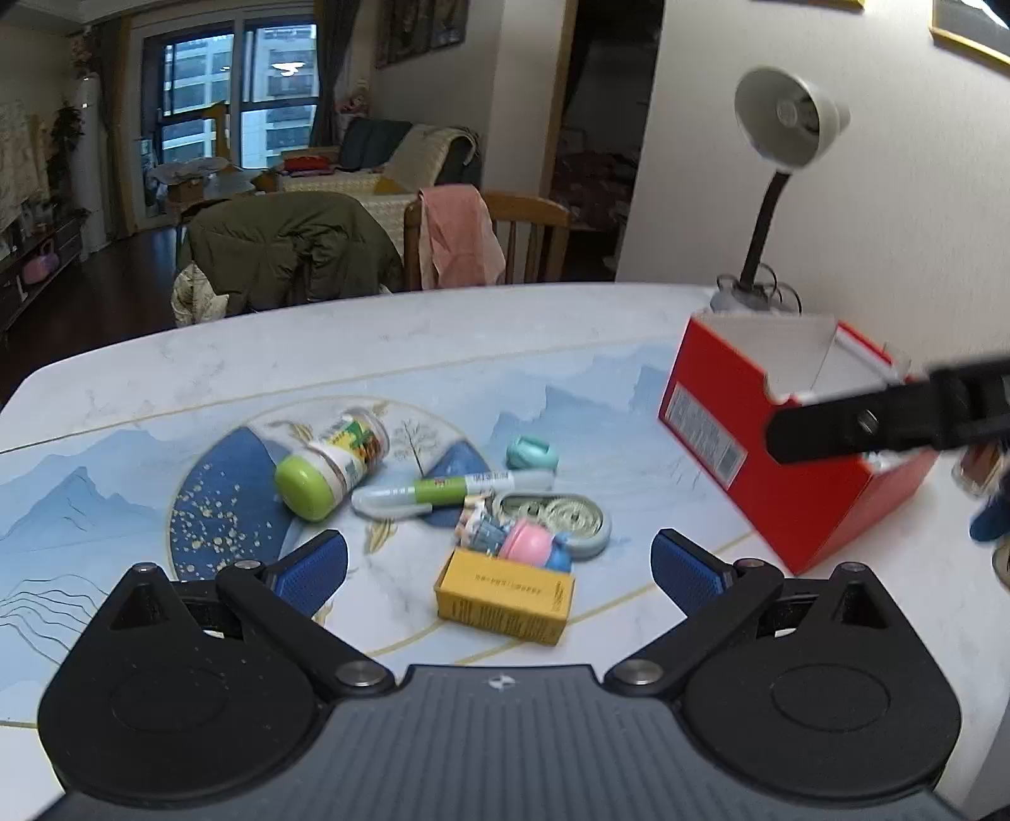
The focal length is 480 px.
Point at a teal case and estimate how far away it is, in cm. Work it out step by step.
Position in the image: (531, 453)
Edges: (506, 452), (558, 457)
Span in the image = sqrt((558 - 506)**2 + (457 - 452)**2) = 52 px
Actual span ~ 3.8 cm
Distance from the camera = focal length * actual span / span in the image = 480 * 3.8 / 52 = 35.1 cm
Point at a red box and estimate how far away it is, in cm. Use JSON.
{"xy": [759, 468], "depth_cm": 32.1}
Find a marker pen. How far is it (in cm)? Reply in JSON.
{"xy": [451, 489], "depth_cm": 31.3}
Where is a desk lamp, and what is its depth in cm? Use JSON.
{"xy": [790, 120], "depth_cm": 42.4}
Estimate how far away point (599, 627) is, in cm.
25.7
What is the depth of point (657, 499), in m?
0.349
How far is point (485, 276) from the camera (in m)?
1.197
